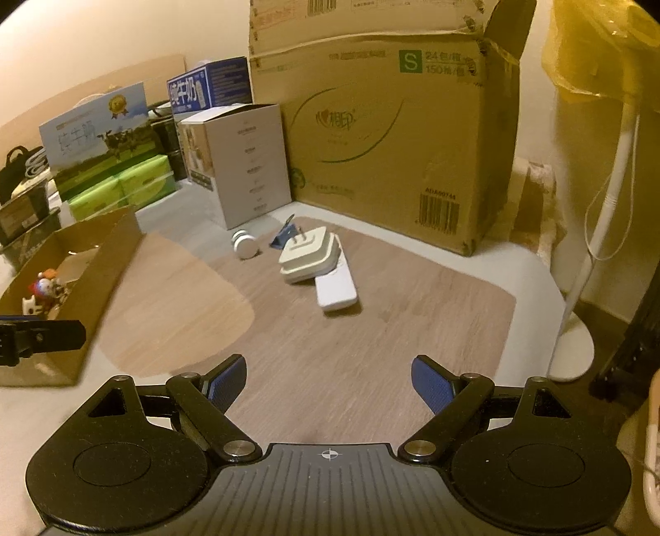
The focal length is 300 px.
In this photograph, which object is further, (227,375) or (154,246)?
(154,246)

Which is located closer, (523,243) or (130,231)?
(523,243)

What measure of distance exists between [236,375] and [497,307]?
0.280 metres

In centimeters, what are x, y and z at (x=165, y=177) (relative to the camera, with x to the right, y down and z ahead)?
(-38.1, -25.0, 61.4)

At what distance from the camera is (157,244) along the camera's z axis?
18.02 inches

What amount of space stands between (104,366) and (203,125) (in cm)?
33.3

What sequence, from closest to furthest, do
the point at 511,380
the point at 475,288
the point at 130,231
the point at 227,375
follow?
the point at 227,375 < the point at 511,380 < the point at 475,288 < the point at 130,231

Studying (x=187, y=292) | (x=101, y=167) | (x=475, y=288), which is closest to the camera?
(x=475, y=288)

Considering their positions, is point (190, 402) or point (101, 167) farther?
point (101, 167)

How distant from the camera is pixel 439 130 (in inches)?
11.71

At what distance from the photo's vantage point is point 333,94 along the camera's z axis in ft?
1.170

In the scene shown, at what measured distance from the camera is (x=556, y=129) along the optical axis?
1.976 ft

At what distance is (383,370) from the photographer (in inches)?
10.06

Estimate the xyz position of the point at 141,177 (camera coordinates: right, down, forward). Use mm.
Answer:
(-422, -240, 568)

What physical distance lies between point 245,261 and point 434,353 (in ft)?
0.866

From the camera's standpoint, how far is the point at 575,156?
598mm

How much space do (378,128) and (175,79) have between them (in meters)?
0.495

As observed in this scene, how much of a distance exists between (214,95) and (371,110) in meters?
0.309

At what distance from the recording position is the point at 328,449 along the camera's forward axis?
58 mm

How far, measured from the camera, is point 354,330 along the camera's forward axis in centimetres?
29.3

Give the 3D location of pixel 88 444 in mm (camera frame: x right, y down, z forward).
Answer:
(-53, 35, 45)

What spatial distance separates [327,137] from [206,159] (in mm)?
179

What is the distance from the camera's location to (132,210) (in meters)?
0.455
